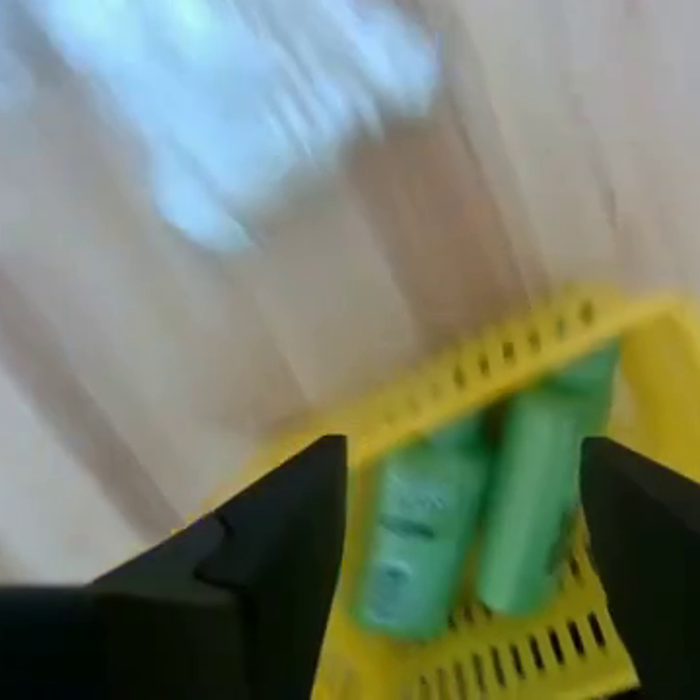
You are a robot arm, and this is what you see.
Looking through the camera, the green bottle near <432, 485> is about seven inches away.
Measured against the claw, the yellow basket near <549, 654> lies right.
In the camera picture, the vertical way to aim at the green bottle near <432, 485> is down.
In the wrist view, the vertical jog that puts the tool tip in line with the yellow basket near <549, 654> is four inches down.
